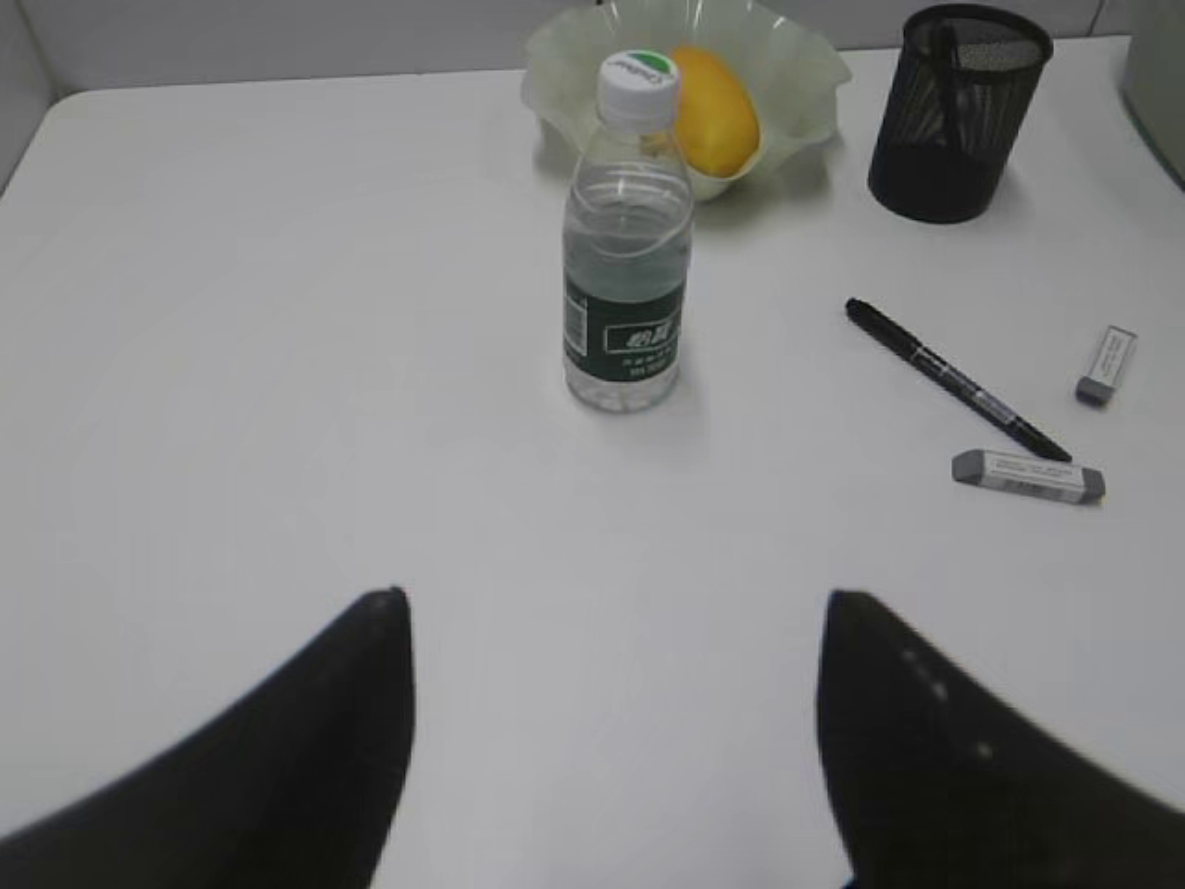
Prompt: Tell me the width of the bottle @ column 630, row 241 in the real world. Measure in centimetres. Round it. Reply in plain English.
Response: A grasp on the bottle @ column 630, row 241 requires a jaw opening of about 6 centimetres.

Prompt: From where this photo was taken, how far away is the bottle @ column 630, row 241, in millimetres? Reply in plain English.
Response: The distance from the camera to the bottle @ column 630, row 241 is 383 millimetres.

